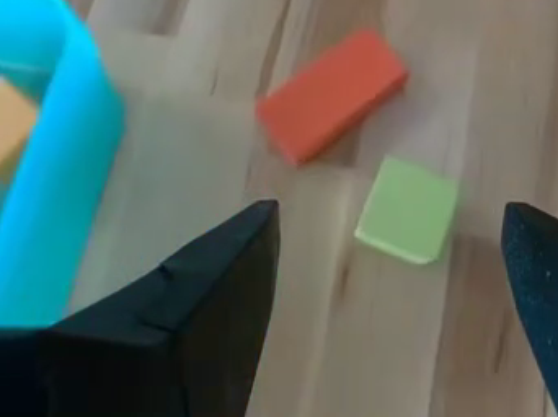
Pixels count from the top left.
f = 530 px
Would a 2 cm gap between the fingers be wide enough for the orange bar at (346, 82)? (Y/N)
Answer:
N
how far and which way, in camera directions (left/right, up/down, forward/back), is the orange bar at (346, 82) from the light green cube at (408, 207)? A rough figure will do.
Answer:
left: 2 cm, up: 5 cm, forward: 3 cm
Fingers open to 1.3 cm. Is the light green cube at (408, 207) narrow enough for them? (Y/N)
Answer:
N
